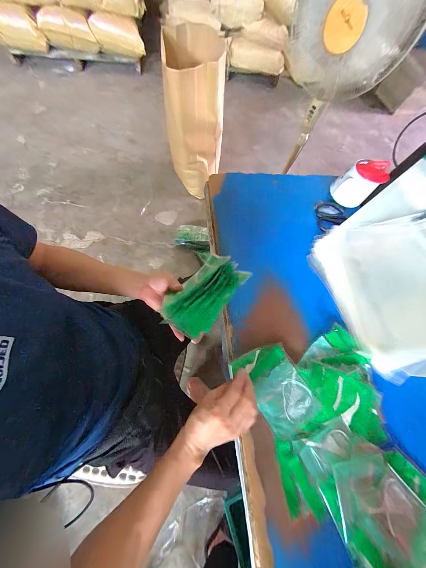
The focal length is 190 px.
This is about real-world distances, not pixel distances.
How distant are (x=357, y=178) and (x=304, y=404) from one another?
20.60 inches

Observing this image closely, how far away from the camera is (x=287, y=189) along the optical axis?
0.528 m

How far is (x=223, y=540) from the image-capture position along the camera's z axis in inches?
30.07

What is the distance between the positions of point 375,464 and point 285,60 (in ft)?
7.071

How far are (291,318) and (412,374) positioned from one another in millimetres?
260

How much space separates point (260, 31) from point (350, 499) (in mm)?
2287

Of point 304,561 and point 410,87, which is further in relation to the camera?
point 410,87

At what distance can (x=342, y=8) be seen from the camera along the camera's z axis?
0.521 m

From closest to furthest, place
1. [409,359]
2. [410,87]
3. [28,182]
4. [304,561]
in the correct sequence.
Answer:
[304,561] < [409,359] < [28,182] < [410,87]

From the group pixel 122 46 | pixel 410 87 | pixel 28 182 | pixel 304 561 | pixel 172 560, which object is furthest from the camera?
pixel 122 46

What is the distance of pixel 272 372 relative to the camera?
0.378 metres

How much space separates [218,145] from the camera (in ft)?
3.531

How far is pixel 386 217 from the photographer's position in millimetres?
506

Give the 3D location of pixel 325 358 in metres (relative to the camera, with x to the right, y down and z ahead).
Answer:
(0.235, 0.155, 0.403)

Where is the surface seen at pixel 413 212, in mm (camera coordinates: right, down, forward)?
(526, -188, 510)

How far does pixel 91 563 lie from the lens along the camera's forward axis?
24.6 centimetres

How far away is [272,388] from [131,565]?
11.51 inches

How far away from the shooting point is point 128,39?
1.698 metres

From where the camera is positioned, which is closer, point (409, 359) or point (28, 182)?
point (409, 359)

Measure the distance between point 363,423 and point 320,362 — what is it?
12.5 centimetres

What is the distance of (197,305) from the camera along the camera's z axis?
32.1cm

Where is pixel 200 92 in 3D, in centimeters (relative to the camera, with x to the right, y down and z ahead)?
(-5.7, -86.4, 87.4)

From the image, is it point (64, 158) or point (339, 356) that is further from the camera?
point (64, 158)
